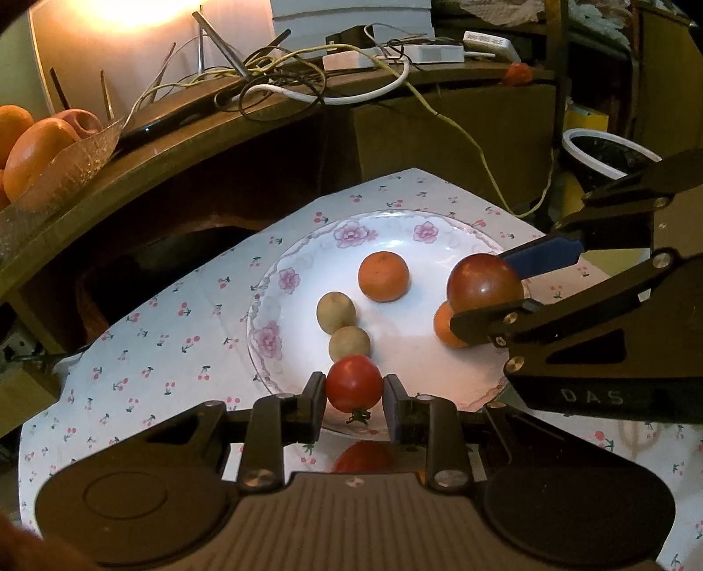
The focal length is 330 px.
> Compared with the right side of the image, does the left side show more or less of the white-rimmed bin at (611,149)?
less
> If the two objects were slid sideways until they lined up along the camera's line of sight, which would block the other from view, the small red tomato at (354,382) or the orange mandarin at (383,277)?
the small red tomato
